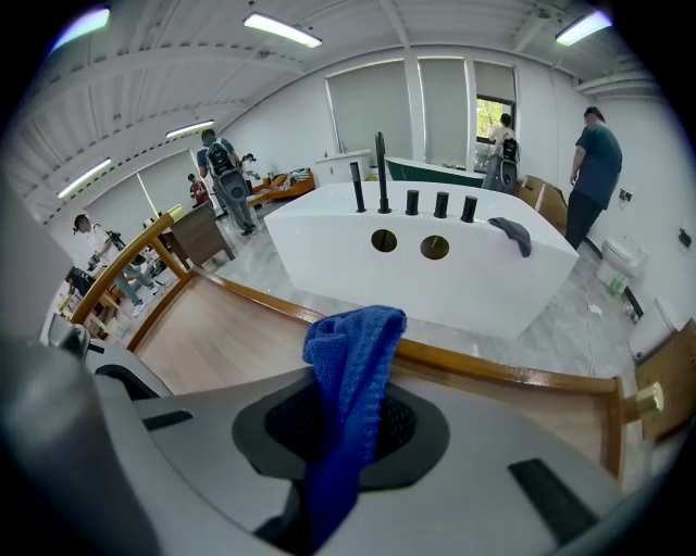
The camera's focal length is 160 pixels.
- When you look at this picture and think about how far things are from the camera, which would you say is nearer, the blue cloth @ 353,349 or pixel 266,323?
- The blue cloth @ 353,349.
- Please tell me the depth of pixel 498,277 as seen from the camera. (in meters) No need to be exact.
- Approx. 0.51 m.
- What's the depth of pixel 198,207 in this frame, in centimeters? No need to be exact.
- Approx. 130 cm.
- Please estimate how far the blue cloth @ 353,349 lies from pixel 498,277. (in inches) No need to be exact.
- Approx. 29 in.
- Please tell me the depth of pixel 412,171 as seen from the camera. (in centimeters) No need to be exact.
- Approx. 167 cm.
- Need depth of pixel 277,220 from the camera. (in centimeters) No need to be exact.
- Approx. 84 cm.
